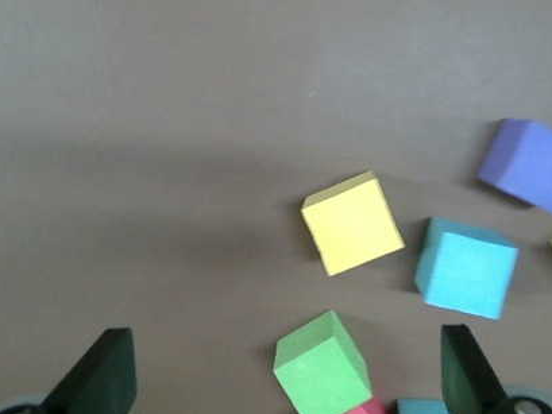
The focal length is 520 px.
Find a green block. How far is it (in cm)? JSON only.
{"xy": [323, 370], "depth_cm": 41.3}
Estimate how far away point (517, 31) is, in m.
0.452
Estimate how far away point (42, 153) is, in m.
0.467
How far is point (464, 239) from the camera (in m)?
0.410
